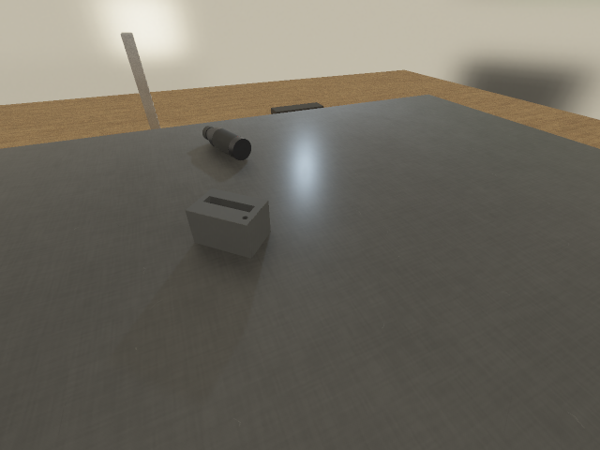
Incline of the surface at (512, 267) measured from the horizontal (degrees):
0 degrees
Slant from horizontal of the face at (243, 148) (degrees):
90 degrees
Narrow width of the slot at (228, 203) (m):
0.014 m
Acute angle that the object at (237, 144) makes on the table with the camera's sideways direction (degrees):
46 degrees
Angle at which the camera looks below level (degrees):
38 degrees
